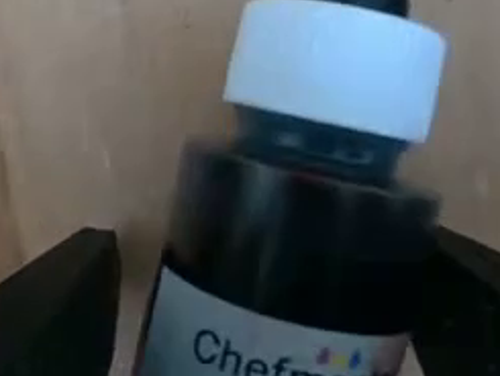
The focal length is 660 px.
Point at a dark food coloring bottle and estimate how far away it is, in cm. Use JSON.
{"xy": [272, 350], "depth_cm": 7.7}
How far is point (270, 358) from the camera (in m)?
0.077
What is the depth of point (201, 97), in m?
0.100
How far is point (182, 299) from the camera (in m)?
0.082
